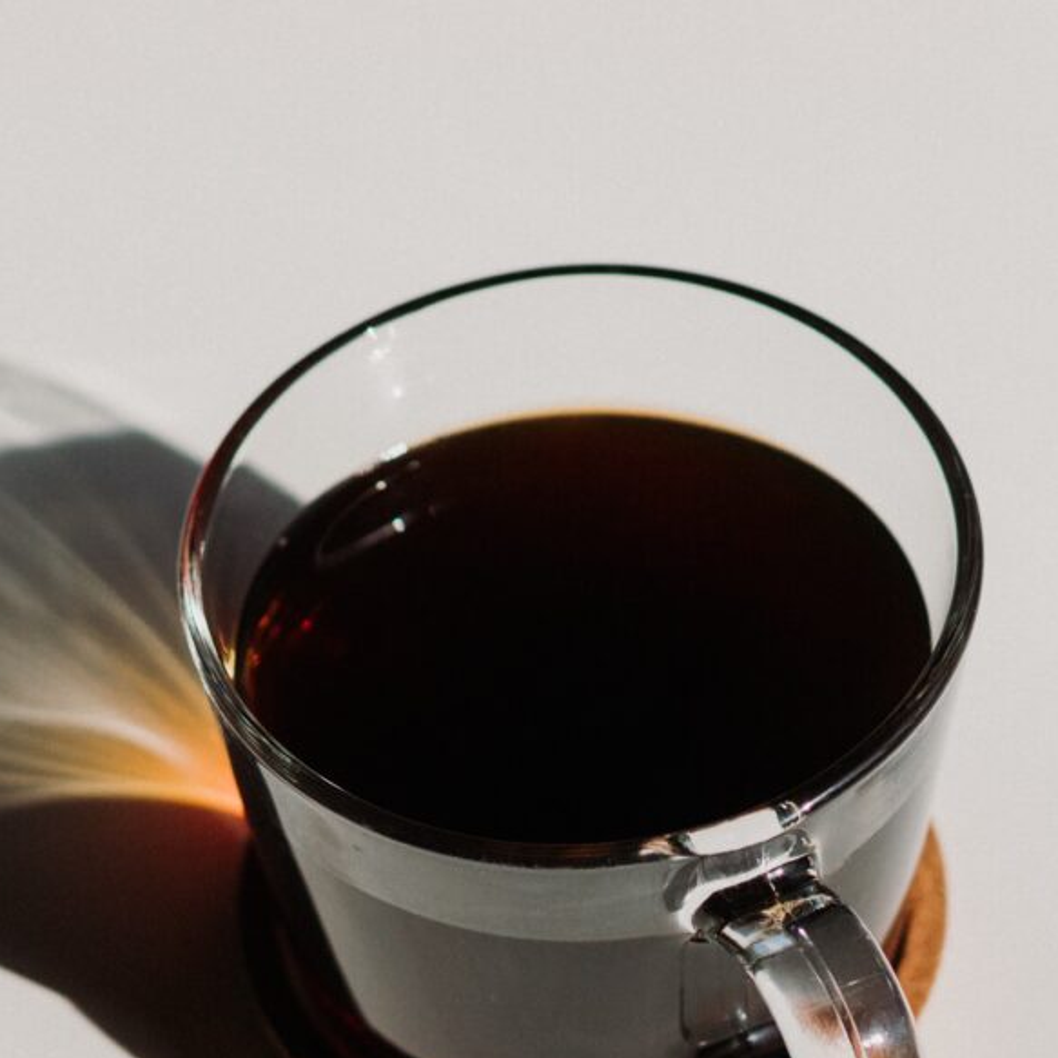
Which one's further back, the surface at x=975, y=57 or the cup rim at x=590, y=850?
The surface at x=975, y=57
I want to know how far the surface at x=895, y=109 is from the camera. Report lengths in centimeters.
54.3 centimeters
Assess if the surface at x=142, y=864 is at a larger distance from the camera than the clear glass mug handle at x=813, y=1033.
Yes
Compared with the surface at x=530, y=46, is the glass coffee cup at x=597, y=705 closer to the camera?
Yes
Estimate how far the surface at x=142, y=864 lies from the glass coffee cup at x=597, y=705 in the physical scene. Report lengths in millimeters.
79 millimeters
